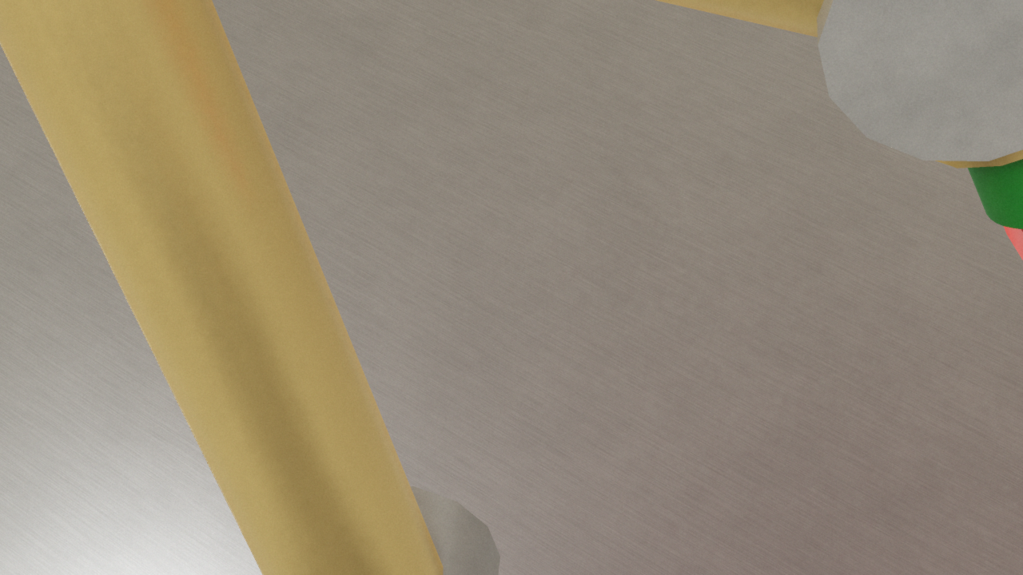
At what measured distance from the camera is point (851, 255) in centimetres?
142.7

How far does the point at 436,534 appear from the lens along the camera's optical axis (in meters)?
1.068

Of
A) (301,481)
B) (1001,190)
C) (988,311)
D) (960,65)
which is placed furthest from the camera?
(988,311)

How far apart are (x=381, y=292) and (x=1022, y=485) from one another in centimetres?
43.8

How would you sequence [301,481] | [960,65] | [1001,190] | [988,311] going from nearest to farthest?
[960,65] → [1001,190] → [301,481] → [988,311]

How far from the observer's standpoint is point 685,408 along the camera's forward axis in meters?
1.326

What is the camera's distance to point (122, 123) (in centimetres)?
81.2

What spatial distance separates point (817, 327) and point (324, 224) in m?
0.351

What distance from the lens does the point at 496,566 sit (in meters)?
1.106

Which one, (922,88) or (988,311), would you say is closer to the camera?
(922,88)

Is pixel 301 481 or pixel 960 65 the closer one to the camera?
pixel 960 65

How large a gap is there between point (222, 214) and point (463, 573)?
0.290 m

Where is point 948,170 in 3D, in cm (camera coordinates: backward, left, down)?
(-149.1, -30.9, -8.3)

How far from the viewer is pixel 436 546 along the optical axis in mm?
1063

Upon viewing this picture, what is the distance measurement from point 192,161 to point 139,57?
0.173 ft

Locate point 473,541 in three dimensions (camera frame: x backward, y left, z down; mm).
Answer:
(-1084, 20, 131)

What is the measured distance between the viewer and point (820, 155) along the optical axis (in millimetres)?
1509

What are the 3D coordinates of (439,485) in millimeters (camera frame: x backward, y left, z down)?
(-1285, 44, 121)

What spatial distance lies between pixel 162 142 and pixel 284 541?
0.231 metres

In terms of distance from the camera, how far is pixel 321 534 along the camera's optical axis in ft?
3.172

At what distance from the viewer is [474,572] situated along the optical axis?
107.2 cm

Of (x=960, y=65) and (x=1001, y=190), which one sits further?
(x=1001, y=190)

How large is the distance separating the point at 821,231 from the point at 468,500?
33.9 cm
